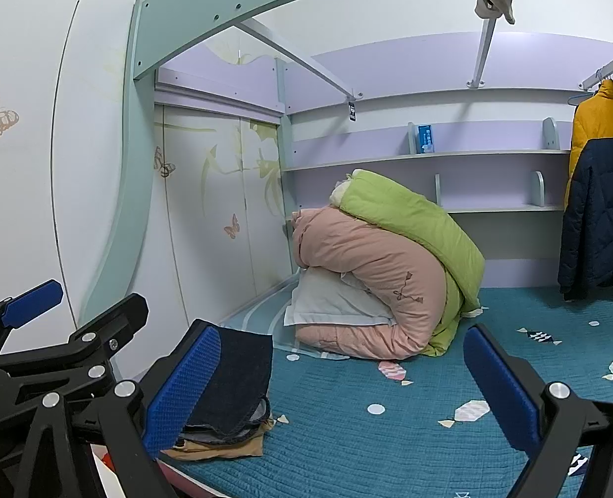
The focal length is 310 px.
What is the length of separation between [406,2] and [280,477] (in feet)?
6.175

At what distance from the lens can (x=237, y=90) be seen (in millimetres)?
1103

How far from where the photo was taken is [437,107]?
3.937 ft

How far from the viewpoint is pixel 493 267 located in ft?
4.018

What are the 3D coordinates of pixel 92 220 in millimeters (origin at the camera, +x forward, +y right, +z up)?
(663, -571, 71)

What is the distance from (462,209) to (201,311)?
1.081 metres

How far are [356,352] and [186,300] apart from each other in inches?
23.04

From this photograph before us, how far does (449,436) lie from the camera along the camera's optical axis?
0.517 metres

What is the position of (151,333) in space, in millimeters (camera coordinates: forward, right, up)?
(836, -483, -259)

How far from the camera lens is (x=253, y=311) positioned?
3.790 ft

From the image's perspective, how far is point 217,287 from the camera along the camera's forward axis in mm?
1124

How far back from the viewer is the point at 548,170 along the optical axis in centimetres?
96.1

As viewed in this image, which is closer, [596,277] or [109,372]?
[109,372]

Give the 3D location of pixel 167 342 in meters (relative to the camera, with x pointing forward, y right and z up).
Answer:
(0.888, -0.455, -0.300)

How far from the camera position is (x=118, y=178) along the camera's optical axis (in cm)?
72.8

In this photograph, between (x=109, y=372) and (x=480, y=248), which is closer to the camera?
(x=109, y=372)

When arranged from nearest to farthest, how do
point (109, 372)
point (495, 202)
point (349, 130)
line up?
point (109, 372)
point (495, 202)
point (349, 130)

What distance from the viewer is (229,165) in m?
1.175

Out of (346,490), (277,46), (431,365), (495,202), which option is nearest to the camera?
(346,490)

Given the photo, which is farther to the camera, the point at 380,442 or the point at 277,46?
the point at 277,46

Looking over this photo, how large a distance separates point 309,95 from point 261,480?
1559 millimetres

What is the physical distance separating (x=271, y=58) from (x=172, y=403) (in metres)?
1.623

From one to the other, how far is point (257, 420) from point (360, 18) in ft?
5.630
